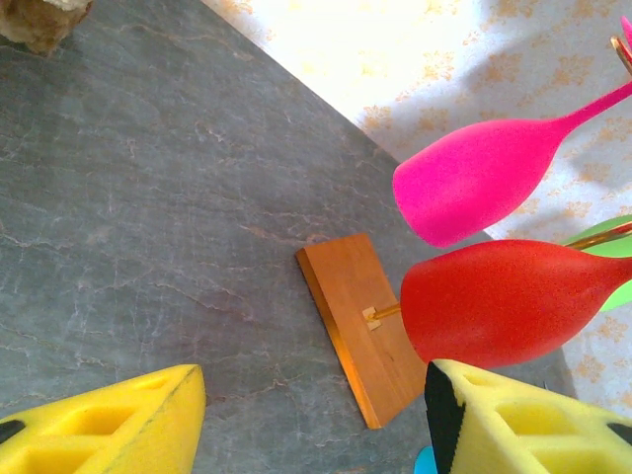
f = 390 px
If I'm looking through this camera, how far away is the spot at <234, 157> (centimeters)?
Close to 46.5 cm.

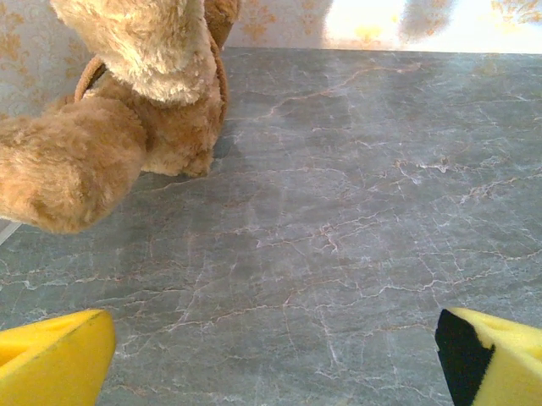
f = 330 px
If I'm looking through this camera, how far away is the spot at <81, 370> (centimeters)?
Close to 8.3 cm.

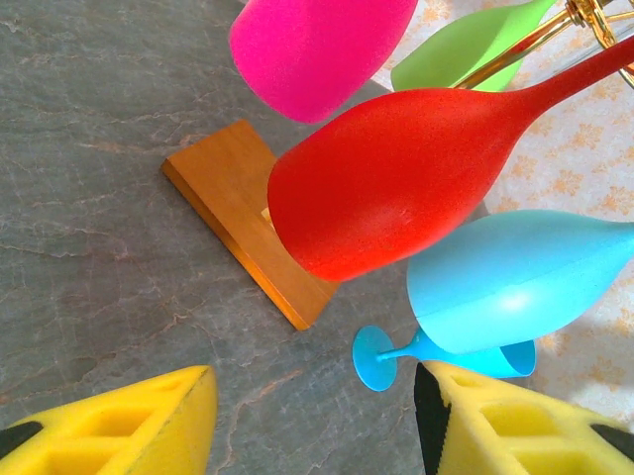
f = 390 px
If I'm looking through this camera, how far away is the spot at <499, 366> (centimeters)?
Close to 32.3 cm.

